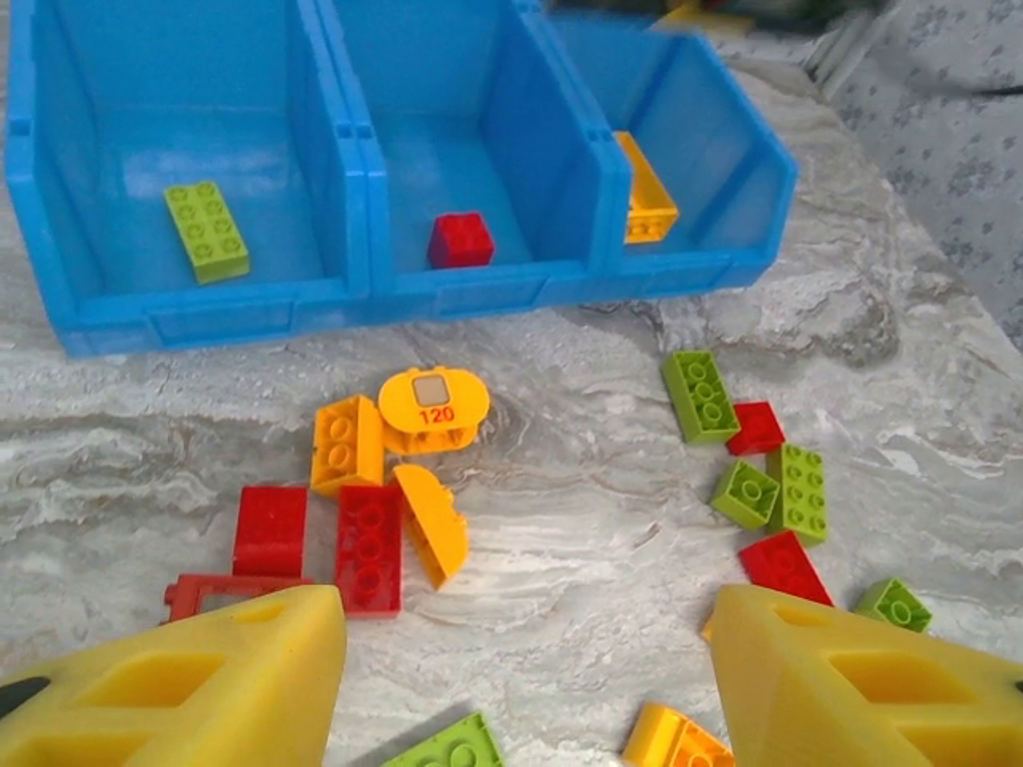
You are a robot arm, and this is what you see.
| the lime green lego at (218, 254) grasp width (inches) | 1.2 |
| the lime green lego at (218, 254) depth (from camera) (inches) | 14.7 |
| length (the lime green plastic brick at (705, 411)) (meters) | 0.068 |
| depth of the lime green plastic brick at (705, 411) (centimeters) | 42.8 |
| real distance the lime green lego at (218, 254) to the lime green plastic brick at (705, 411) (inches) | 12.9 |
